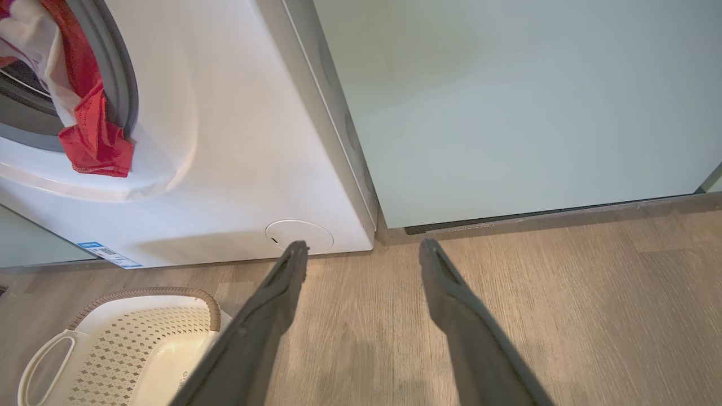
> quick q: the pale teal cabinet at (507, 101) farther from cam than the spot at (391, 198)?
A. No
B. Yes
A
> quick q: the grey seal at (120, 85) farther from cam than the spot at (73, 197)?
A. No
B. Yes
A
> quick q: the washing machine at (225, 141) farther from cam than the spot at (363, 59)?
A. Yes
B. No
A
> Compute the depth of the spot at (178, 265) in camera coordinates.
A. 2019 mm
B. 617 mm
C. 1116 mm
B
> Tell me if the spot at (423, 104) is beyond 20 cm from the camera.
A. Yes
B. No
A
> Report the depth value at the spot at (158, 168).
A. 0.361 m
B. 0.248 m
A
